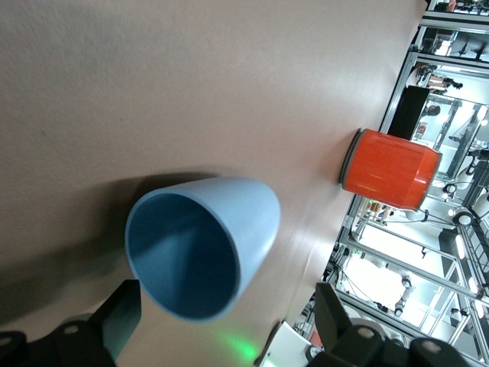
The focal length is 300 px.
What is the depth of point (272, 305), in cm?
63.7
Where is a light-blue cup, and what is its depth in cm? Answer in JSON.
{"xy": [201, 236], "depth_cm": 21.7}
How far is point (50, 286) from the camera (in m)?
0.14
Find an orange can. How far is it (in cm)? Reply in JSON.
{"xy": [390, 170], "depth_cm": 72.6}
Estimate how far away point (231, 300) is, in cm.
15.3
